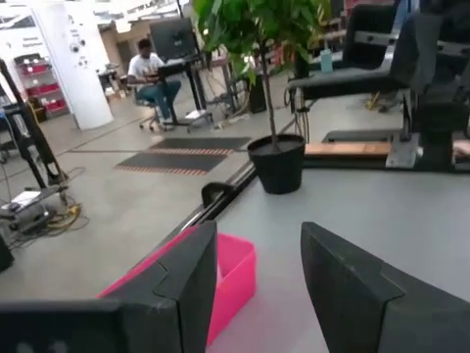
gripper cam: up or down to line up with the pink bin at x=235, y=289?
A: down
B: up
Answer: A: down
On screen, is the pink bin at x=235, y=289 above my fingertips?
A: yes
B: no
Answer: B: no
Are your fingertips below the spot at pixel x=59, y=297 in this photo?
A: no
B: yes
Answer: A: no
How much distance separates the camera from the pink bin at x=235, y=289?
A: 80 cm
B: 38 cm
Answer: B: 38 cm
